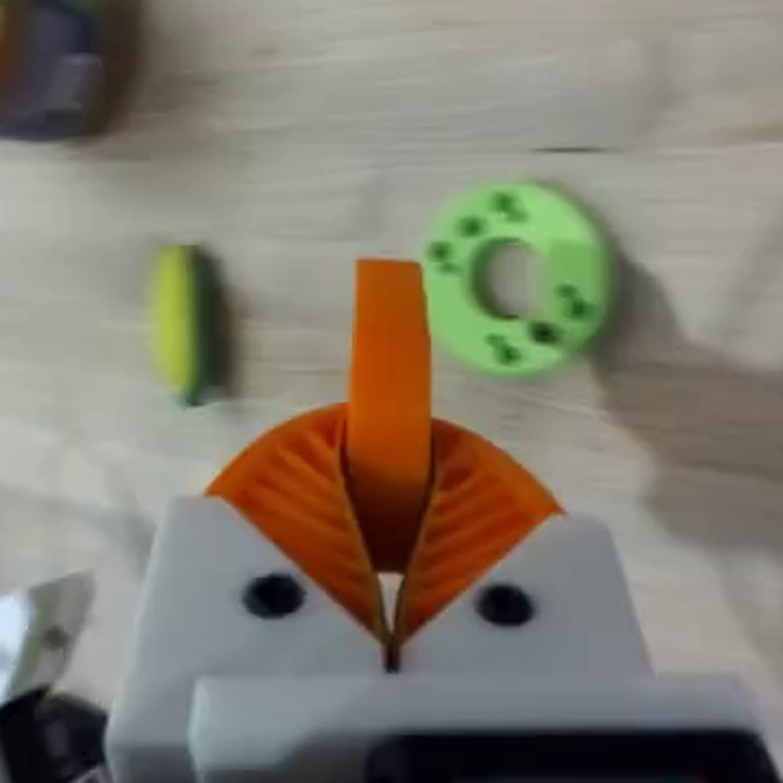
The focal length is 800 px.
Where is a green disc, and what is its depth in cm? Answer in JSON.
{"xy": [523, 215], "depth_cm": 36.0}
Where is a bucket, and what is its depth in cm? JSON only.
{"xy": [42, 86], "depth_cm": 43.7}
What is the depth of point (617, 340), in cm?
36.0
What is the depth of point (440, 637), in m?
0.12
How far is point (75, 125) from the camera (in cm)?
47.7
